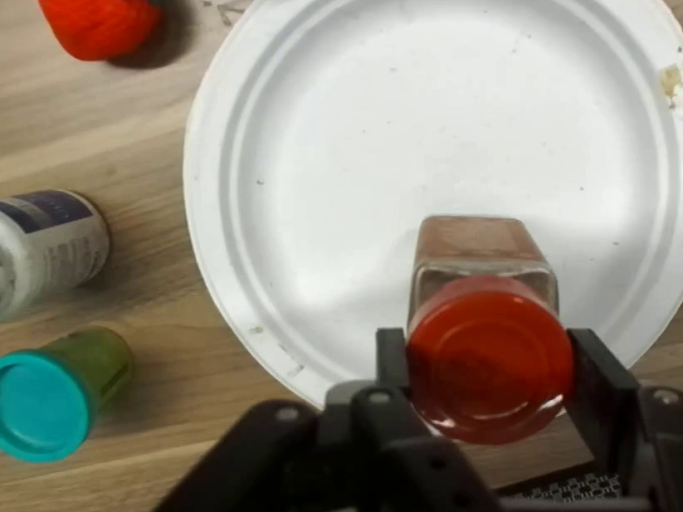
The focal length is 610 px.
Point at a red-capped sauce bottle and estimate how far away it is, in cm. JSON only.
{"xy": [490, 348], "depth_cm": 15.6}
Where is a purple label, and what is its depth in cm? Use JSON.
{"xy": [39, 210], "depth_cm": 25.3}
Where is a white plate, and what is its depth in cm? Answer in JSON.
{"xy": [408, 99], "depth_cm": 25.9}
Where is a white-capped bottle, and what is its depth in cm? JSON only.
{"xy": [2, 251], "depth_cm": 22.5}
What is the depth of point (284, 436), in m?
0.110
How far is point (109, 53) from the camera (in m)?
0.246
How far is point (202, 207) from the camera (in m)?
0.264
